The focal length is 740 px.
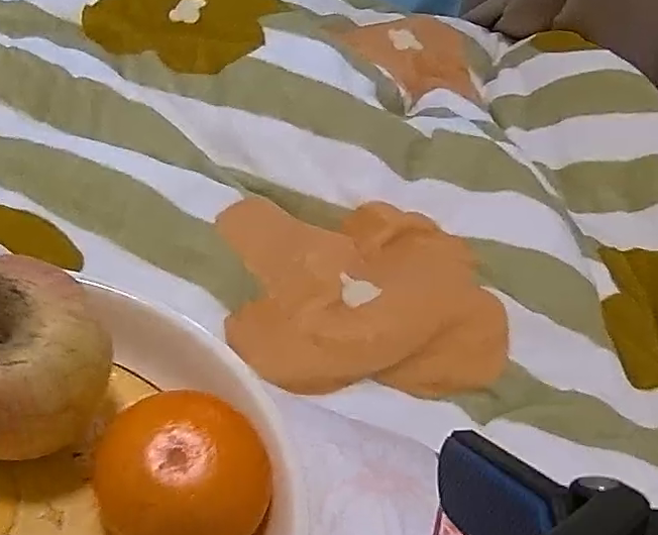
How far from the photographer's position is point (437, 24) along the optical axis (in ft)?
3.70

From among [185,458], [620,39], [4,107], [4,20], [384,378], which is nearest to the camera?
[185,458]

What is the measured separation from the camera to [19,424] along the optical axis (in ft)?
0.71

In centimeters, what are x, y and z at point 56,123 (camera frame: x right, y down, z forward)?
(-27.9, -15.0, 73.5)

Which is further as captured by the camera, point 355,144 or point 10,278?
point 355,144

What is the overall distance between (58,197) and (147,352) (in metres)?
0.41

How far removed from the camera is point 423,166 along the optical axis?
78.0 cm

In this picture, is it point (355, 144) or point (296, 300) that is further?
point (355, 144)

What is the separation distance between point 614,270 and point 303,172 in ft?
1.16

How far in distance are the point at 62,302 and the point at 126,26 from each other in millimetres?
738

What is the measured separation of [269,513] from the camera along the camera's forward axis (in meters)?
0.24

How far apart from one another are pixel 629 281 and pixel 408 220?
26.3cm

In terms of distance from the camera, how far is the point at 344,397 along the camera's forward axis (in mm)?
583

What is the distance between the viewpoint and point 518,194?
76.8 centimetres

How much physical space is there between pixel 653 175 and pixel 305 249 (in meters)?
0.49

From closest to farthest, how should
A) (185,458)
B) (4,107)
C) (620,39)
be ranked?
1. (185,458)
2. (4,107)
3. (620,39)

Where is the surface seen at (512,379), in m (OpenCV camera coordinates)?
(0.156, 0.092, 0.618)

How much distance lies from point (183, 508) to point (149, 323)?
9.3cm

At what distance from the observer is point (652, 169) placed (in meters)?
0.89

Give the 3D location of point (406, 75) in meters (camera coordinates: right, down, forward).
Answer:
(0.108, -0.254, 0.985)

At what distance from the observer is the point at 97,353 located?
23.6 cm

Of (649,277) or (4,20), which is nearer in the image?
(649,277)

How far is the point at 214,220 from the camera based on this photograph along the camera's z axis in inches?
26.33
